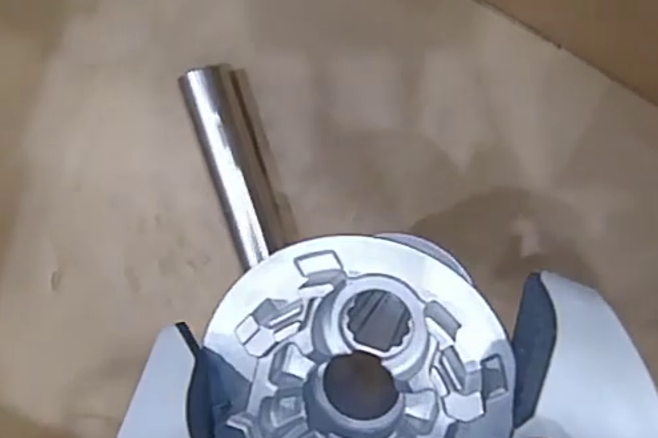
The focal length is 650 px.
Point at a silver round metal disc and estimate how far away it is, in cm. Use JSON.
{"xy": [353, 412], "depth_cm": 10.3}
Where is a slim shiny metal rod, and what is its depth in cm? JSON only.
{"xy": [233, 168], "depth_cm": 18.9}
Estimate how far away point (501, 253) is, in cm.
20.3
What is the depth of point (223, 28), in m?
0.193
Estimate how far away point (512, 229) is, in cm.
20.0
